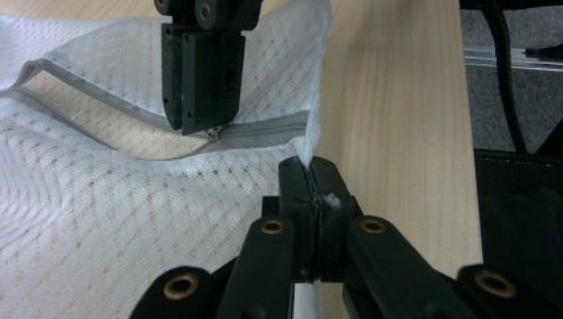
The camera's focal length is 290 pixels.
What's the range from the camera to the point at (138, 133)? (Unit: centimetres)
15 centimetres or so.
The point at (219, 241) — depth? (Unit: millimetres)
100 millimetres.
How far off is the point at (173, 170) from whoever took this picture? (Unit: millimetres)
About 135 millimetres from the camera.
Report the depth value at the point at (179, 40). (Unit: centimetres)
Roughly 11 centimetres from the viewpoint.
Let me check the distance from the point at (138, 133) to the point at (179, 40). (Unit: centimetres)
It's about 6 centimetres.
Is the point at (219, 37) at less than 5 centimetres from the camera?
No.
